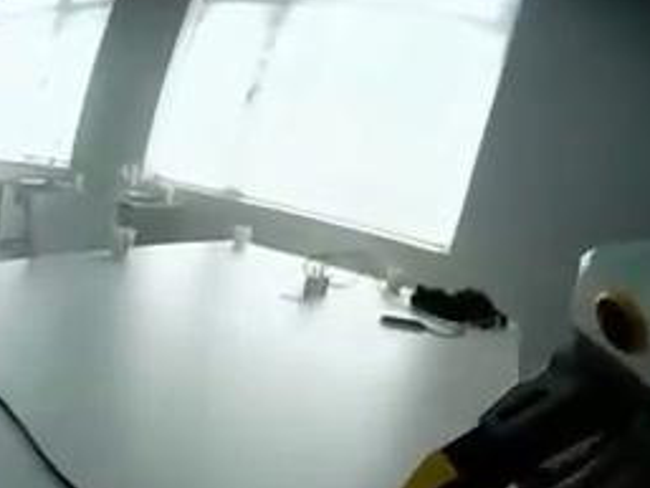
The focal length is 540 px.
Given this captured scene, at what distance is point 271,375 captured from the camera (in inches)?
31.29

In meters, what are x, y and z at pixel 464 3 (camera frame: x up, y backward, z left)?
(1.244, -2.443, -0.625)

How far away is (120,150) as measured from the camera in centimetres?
324.8

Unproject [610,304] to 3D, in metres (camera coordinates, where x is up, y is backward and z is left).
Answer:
(-0.019, -0.187, -0.110)

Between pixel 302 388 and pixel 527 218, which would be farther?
pixel 527 218

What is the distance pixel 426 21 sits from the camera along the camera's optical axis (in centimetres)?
252.3

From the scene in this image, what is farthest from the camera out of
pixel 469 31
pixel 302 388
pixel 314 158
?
pixel 314 158

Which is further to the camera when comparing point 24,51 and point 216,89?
point 24,51

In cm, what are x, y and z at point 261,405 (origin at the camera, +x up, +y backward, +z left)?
(-20.9, -67.9, 8.6)

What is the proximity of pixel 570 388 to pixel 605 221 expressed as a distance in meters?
2.18

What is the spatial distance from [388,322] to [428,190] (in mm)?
1288

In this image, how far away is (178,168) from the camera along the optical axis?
3102mm

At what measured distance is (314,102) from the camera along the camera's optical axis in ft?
9.06

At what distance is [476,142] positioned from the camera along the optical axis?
241.9cm

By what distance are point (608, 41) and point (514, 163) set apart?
0.76 meters

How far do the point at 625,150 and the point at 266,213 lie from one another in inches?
69.33

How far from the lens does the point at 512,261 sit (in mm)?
2278

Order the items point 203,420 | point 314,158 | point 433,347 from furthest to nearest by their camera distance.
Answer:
1. point 314,158
2. point 433,347
3. point 203,420

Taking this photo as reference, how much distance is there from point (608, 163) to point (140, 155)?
2578 millimetres

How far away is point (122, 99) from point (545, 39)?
97.74 inches

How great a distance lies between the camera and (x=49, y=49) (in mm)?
3585

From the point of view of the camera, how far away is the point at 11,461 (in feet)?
1.38

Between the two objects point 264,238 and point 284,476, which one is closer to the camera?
point 284,476
